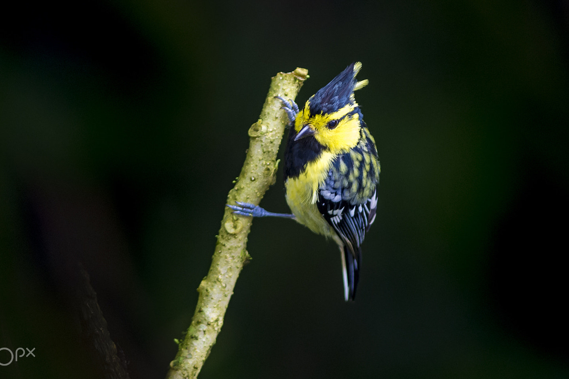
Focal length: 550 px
the bird camera distance ... 11.1 inches
